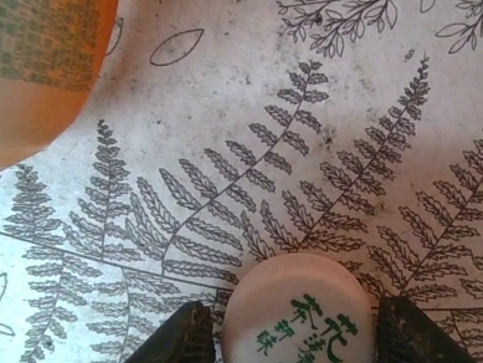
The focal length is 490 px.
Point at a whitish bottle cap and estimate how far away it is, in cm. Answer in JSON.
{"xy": [297, 336], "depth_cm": 9.0}
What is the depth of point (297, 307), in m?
0.090
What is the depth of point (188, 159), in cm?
10.0
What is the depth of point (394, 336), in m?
0.083
